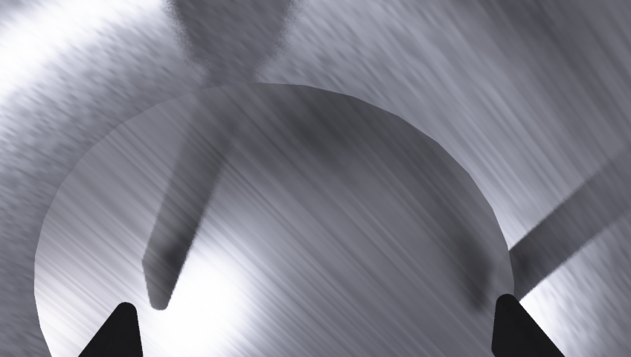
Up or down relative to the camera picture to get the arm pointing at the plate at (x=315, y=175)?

It's up.

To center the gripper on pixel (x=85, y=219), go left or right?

From what I can see, left.

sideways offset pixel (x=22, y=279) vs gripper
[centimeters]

It comes to 6cm left.

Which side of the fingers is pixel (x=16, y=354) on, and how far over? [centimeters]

Estimate: 7cm left.

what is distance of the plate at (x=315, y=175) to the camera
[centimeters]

The camera is 9cm from the plate at (x=315, y=175).

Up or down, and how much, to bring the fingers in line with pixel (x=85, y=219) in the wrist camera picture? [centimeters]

Move 2cm up.

